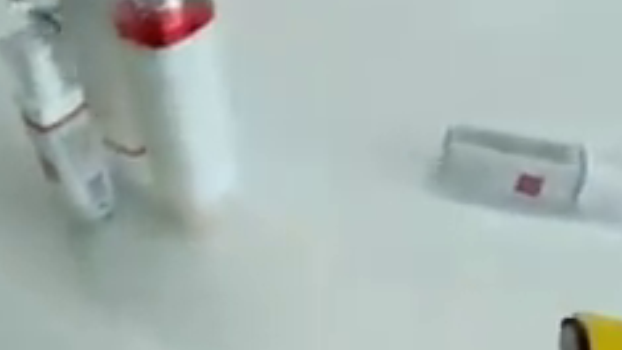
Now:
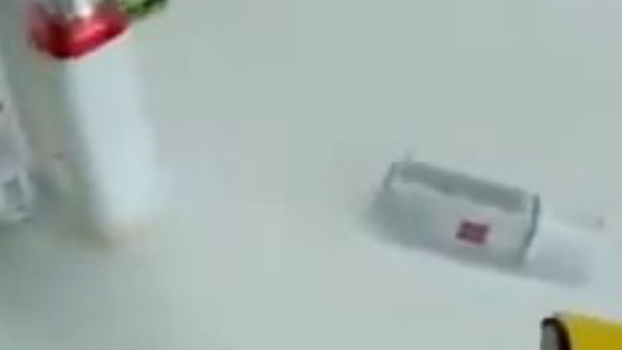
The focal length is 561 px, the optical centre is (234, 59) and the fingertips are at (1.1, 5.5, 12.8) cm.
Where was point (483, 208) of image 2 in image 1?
[536, 162]
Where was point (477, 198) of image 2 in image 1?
[530, 154]
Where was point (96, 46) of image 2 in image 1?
[185, 35]
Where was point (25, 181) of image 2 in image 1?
[106, 178]
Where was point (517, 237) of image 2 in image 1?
[568, 186]
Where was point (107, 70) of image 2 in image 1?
[192, 61]
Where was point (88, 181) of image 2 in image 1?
[177, 169]
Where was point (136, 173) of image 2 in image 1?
[221, 157]
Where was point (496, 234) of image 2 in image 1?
[549, 185]
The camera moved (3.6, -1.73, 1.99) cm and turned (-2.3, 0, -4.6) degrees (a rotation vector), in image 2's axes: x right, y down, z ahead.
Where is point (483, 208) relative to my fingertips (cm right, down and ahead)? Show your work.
Match in image 1: (536, 162)
Lens distortion: large, but it has little effect on this depth
With the camera's turn undone = (536, 162) rotated by (2.3, 0, 4.6) degrees = (526, 163)
Shift in y = 163 - 208 = -45 px
Pixels from centre = 163 - 59 = 104 px
Depth = (focal length * move down - pixels from centre * move ahead) / shift = (561 * (-1.73) - 104 * 1.99) / (-45) = (-970.53 - 206.96) / (-45) = -1177.49 / (-45) = 26.2 cm
Right of the camera ~ 12.8 cm
Down from the camera ~ 7.6 cm
From the fingertips = (right, down, depth) - fingertips = (12.8, 7.6, 26.2) - (1.1, 5.5, 12.8) = (11.7, 2.1, 13.4) cm
Between the fingers? no
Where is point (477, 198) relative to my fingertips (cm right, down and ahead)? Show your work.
Match in image 1: (530, 154)
Lens distortion: large, but it has little effect on this depth
With the camera's turn undone = (530, 154) rotated by (2.3, 0, 4.6) degrees = (520, 154)
Shift in y = 154 - 198 = -44 px
Pixels from centre = 154 - 59 = 95 px
Depth = (focal length * move down - pixels from centre * move ahead) / shift = (561 * (-1.73) - 95 * 1.99) / (-44) = (-970.53 - 189.05) / (-44) = -1159.58 / (-44) = 26.4 cm
Right of the camera ~ 12.6 cm
Down from the camera ~ 7.1 cm
From the fingertips = (right, down, depth) - fingertips = (12.6, 7.1, 26.4) - (1.1, 5.5, 12.8) = (11.5, 1.6, 13.6) cm
Between the fingers? no
